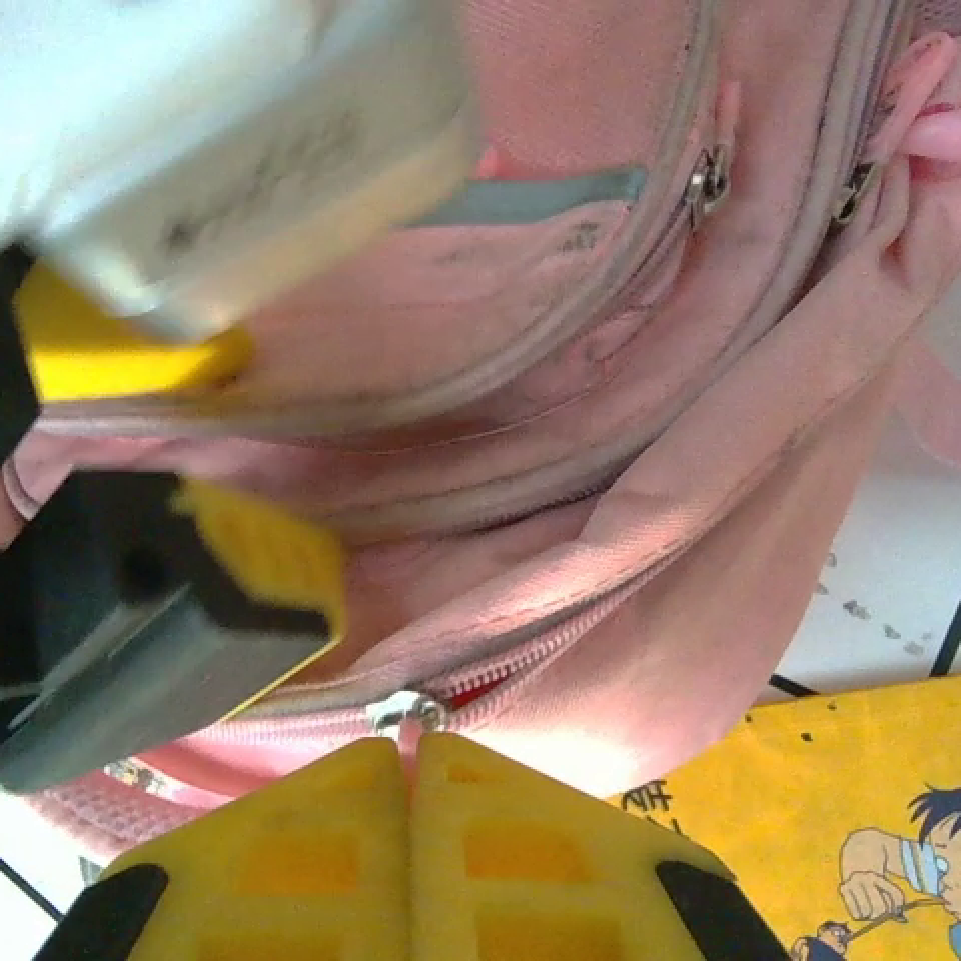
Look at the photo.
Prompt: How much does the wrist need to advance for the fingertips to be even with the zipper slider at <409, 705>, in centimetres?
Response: ~3.4 cm

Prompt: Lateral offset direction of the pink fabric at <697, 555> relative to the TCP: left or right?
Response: Right

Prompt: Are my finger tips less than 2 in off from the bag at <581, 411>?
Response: No

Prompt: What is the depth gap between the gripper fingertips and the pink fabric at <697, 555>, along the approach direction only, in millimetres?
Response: ~61 mm

